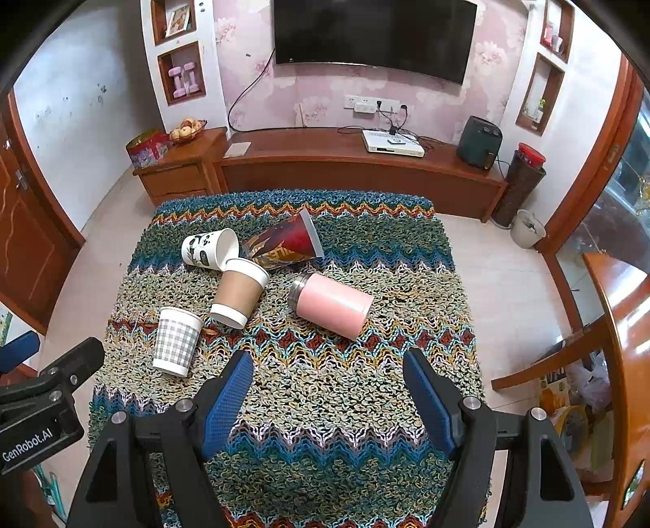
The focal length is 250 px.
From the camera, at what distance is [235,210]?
19.46 inches

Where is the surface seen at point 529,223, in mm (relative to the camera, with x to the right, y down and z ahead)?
(1392, -441, 1294)

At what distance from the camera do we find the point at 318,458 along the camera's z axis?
0.265m

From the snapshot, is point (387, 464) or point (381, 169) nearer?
point (387, 464)

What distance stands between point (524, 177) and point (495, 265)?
2.040 feet

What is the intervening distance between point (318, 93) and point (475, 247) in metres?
1.348

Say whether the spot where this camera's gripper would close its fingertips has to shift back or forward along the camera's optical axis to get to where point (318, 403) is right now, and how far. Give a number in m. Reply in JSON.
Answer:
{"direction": "forward", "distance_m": 0.176}

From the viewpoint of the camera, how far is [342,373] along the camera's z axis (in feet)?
1.065

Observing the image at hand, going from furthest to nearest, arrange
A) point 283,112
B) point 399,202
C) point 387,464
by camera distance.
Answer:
1. point 283,112
2. point 399,202
3. point 387,464

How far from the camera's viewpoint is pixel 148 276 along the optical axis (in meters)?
0.401

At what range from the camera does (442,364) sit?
1.084 ft

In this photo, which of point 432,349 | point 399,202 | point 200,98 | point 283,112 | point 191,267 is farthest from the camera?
point 283,112

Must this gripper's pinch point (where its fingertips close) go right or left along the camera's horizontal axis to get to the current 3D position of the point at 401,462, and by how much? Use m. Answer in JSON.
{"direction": "right", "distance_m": 0.093}

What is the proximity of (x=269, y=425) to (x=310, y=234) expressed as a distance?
0.272m

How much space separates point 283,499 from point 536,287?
174.9 cm

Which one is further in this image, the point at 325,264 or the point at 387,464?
the point at 325,264

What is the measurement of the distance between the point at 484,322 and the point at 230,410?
1323mm

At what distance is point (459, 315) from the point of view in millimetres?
372

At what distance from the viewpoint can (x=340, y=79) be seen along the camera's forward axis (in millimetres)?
1089

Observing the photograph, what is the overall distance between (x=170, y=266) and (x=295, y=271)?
0.832 ft

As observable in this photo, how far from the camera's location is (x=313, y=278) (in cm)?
33.0

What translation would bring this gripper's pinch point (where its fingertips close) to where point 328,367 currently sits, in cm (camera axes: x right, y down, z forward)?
(-0.2, 7.4, 20.1)

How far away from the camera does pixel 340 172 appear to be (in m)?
1.244

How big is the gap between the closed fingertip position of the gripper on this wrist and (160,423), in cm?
9.0

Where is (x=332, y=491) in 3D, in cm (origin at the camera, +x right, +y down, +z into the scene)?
(0.5, 25.7, 23.8)

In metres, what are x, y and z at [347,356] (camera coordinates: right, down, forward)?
(0.026, 0.097, 0.341)

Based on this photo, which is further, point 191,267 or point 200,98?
point 200,98
